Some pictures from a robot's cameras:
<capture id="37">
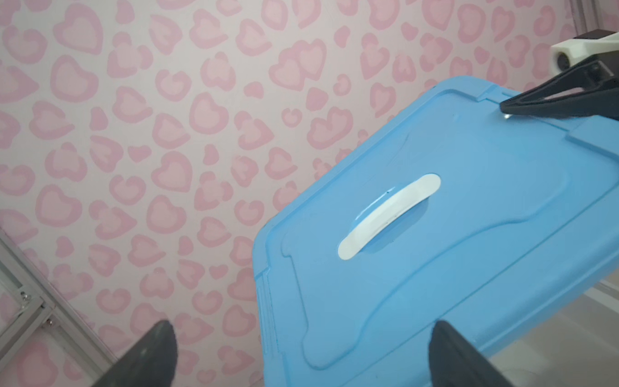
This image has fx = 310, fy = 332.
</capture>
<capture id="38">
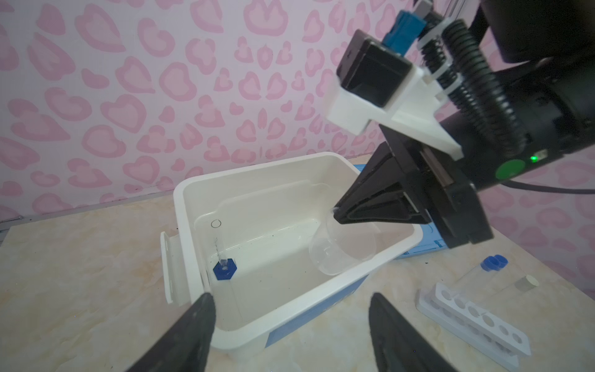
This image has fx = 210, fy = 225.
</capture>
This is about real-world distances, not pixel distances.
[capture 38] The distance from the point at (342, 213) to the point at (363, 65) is 0.124 m.
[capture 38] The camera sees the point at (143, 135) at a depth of 0.466 m.
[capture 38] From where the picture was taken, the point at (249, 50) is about 0.470 m away.
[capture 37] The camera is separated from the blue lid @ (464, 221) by 0.241 m.
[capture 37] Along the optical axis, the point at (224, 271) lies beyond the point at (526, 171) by 0.401 m.
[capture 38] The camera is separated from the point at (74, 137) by 0.411 m.
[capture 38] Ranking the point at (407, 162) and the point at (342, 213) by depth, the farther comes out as the point at (342, 213).
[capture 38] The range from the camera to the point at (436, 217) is 0.151 m.
